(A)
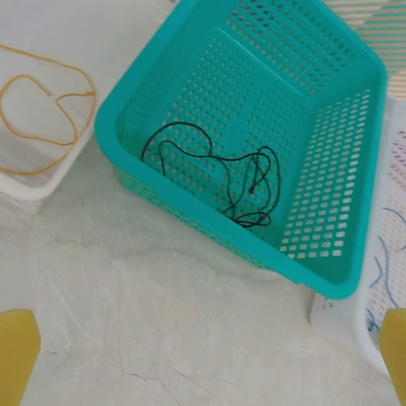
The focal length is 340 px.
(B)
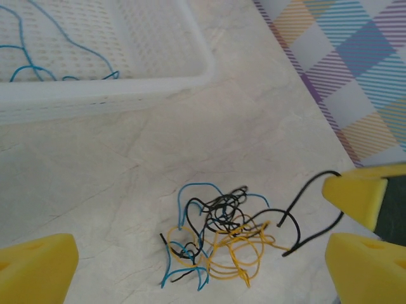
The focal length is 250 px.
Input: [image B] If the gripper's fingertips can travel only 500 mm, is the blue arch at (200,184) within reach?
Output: yes
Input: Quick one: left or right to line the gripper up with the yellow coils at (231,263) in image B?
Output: right
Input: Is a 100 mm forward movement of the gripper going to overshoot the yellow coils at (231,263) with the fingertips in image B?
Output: no
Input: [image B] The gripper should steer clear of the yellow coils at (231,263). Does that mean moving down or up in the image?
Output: up
